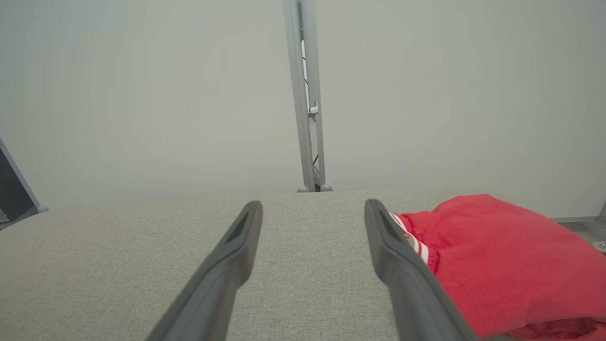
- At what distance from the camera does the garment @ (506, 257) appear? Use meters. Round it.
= 0.23
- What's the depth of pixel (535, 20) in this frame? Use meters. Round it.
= 0.59
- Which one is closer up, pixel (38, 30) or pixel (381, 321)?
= pixel (381, 321)
